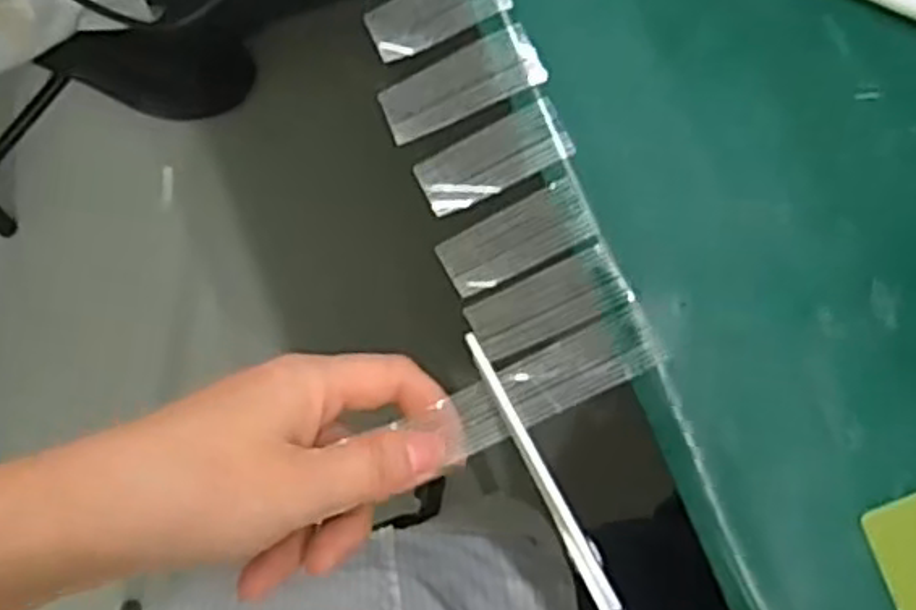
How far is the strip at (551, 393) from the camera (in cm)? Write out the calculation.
Endpoints: (459, 425), (645, 332)
Physical span ≈ 6.6 cm
Span in pixels = √((645 − 459)² + (425 − 332)²) = 208 px
Focal length ≈ 940 px
Depth = focal length × physical span / span in pixels = 940 × 6.6 / 208 = 29.8 cm
